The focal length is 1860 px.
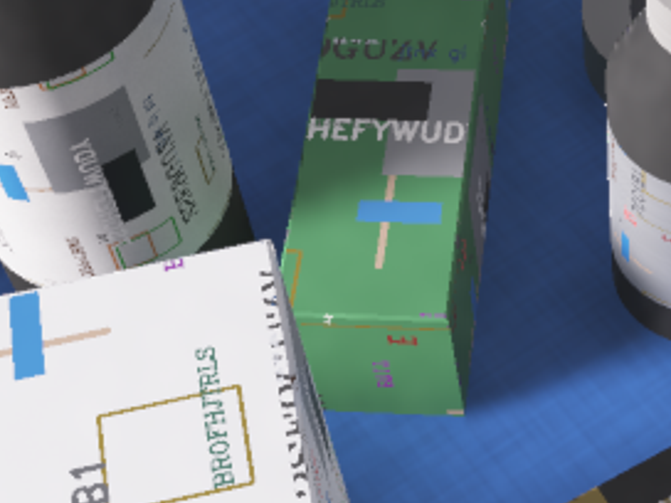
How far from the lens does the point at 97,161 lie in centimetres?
40.2

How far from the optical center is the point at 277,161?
0.506 metres

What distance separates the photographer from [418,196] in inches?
17.22

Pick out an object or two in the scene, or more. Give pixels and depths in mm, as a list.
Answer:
- box (410, 87): 456 mm

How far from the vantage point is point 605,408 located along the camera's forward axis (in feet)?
1.473

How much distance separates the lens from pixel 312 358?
43.9 cm
